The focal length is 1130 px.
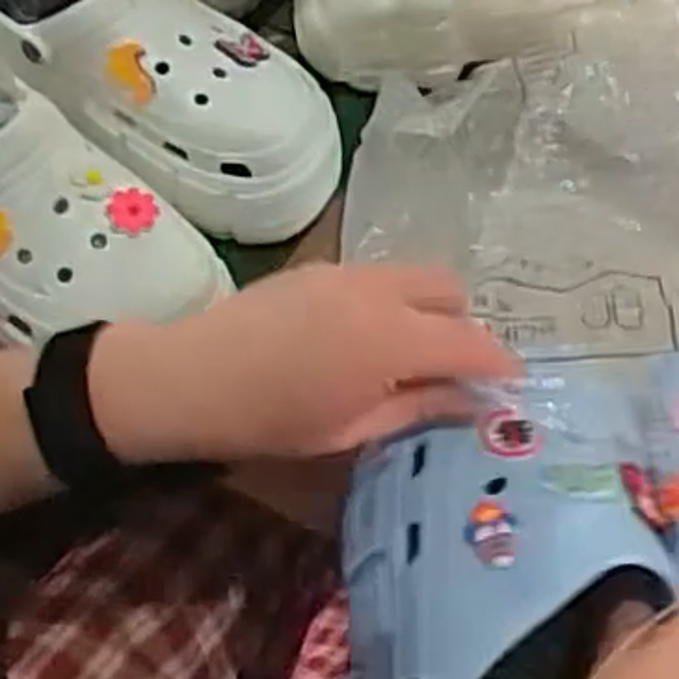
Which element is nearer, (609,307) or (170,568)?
(609,307)

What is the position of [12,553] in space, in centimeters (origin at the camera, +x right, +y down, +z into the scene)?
(-21.1, 13.8, 73.7)

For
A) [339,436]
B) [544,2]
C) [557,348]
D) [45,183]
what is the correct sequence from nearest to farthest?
1. [339,436]
2. [557,348]
3. [45,183]
4. [544,2]

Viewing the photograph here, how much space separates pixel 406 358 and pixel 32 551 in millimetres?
407

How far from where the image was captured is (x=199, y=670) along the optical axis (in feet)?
2.11

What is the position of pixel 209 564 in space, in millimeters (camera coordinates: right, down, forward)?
(-78, 135, 682)

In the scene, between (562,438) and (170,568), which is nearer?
(562,438)

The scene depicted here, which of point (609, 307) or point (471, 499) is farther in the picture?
point (609, 307)

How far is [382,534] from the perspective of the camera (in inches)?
17.32

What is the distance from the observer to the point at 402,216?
0.61 m

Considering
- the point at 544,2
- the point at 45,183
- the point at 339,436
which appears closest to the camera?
the point at 339,436

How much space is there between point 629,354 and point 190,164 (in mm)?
262

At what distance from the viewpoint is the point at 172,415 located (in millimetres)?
417

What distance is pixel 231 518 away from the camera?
0.70 m

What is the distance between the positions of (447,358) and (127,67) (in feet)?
0.90

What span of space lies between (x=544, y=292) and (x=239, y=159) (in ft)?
0.61

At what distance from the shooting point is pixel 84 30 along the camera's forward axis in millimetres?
593

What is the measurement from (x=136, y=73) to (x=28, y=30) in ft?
0.22

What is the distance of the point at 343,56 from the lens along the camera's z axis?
672 mm

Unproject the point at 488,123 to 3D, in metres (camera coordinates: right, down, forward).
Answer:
(0.080, -0.116, 0.601)

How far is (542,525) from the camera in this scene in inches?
16.32

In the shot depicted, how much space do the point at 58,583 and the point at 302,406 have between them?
12.12 inches

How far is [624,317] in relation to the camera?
0.47 m
